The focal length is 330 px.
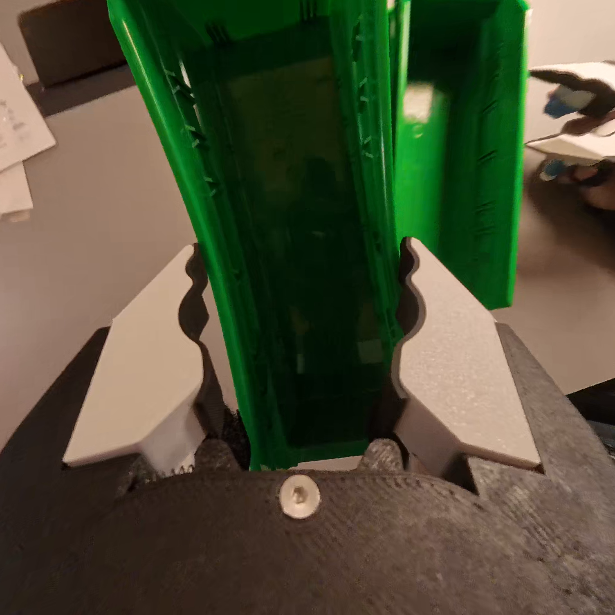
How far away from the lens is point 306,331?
24.3cm

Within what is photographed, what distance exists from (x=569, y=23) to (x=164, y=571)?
634mm

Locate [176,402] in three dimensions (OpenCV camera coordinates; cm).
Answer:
(-2.7, 1.9, 7.0)

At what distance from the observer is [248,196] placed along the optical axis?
0.21 m

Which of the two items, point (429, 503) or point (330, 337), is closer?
point (429, 503)

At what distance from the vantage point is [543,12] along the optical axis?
39.0 cm

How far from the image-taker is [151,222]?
1.336 ft

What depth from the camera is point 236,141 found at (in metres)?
0.20

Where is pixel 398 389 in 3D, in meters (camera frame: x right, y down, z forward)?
(0.019, 0.017, 0.074)

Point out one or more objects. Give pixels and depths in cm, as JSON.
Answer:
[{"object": "green bin", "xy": [267, 95], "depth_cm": 19.1}]

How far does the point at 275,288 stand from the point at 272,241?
0.03 meters

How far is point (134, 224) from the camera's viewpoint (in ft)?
1.33

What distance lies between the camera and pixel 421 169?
0.37 m

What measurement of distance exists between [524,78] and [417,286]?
0.920 feet

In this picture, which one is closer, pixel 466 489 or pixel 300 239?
pixel 466 489

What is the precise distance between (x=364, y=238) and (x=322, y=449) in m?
0.13

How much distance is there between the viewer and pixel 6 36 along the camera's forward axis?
36.8 cm

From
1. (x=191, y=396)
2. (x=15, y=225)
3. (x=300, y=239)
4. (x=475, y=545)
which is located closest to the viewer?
(x=475, y=545)
